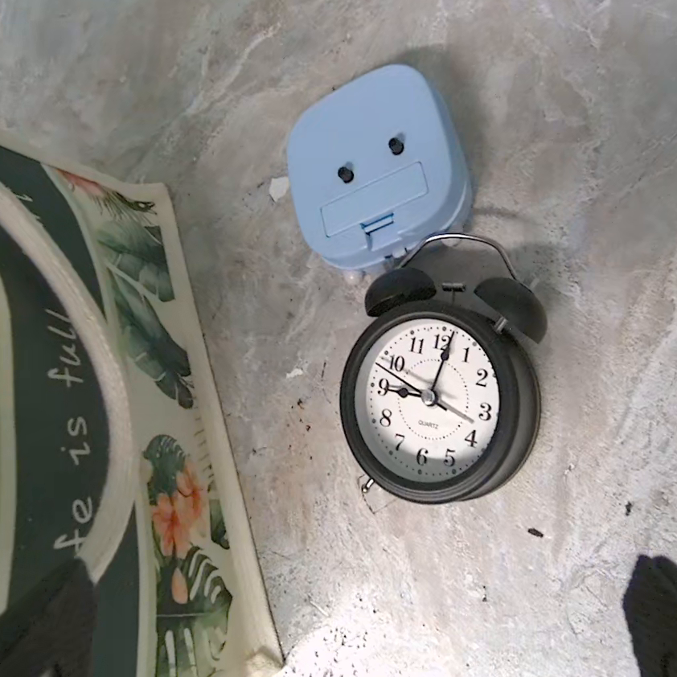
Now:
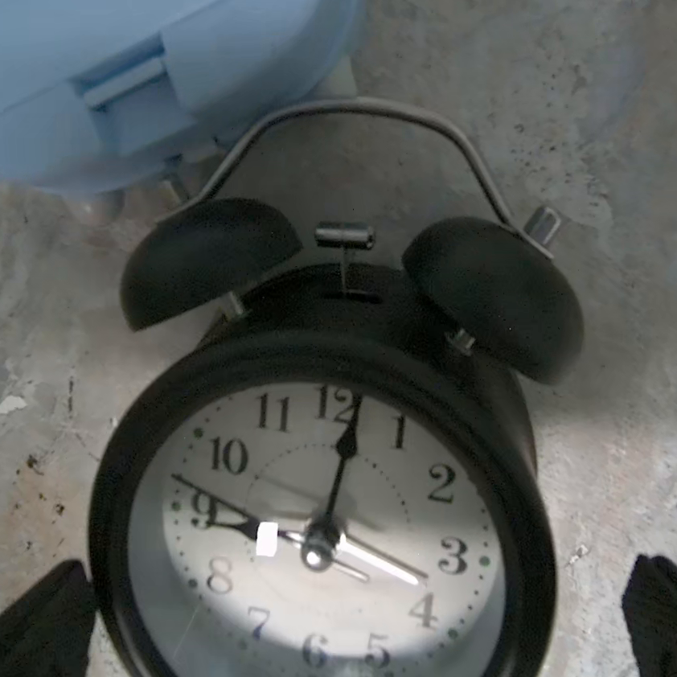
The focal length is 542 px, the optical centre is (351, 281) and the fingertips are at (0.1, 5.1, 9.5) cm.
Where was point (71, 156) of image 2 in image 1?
[355, 250]
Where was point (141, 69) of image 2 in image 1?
[384, 220]
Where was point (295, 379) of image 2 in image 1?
[427, 327]
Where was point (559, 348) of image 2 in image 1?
[537, 329]
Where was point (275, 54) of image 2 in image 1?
[430, 217]
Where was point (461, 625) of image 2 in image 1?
[485, 444]
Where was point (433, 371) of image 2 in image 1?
[485, 326]
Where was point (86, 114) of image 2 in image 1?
[364, 235]
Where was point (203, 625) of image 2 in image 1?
[377, 440]
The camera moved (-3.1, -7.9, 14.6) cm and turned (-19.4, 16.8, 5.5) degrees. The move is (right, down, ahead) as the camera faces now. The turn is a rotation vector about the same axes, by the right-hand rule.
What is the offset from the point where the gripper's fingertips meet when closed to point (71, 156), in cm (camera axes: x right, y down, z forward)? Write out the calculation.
Match in image 1: (355, 250)
Lens distortion: small
Without the rotation = (355, 250) rotated by (19.4, -16.8, -5.5) degrees = (170, 55)
Disparity in y = 55 − 156 = -101 px
Pixels from centre = 55 − 281 = -226 px
Depth = (focal length × move down − pixels from centre × move ahead) / disparity = (542 × (-7.9) − (-226) × 14.6) / (-101) = (-4281.8 − (-3299.6)) / (-101) = -982.2 / (-101) = 9.7 cm
Right of the camera = (x − centre x) × depth / focal length = (71 − 351) × 9.7 / 542 = -5.0 cm
Down from the camera = (y − centre y) × depth / focal length = (156 − 281) × 9.7 / 542 = -2.2 cm
Offset = (right, down, depth) − fingertips = (-5.0, -2.2, 9.7) − (0.1, 5.1, 9.5) = (-5.1, -7.3, 0.2) cm
Between the fingers? no
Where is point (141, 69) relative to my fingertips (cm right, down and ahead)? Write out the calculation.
Match in image 1: (384, 220)
Lens distortion: small
Without the rotation = (384, 220) rotated by (19.4, -16.8, -5.5) degrees = (199, 18)
Disparity in x = 199 − 141 = 58 px
Pixels from centre = 199 − 351 = -152 px
Depth = (focal length × move right − pixels from centre × move ahead) / disparity = (542 × (-3.1) − (-152) × 14.6) / 58 = (-1680.2 − (-2219.2)) / 58 = 539 / 58 = 9.3 cm
Right of the camera ≈ -3.6 cm
Down from the camera ≈ -3.4 cm
Offset = (right, down, depth) − fingertips = (-3.6, -3.4, 9.3) − (0.1, 5.1, 9.5) = (-3.7, -8.5, -0.2) cm
Between the fingers? no
